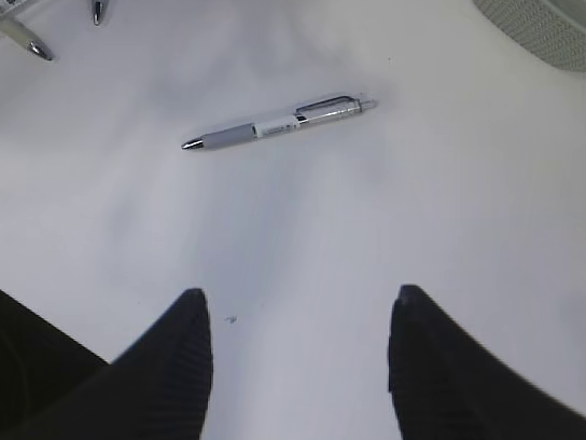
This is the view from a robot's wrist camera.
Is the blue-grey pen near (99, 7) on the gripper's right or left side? left
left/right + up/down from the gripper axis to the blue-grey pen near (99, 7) 14.1 centimetres to the left, 3.4 centimetres up.
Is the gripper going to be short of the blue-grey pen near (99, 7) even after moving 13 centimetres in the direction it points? Yes.
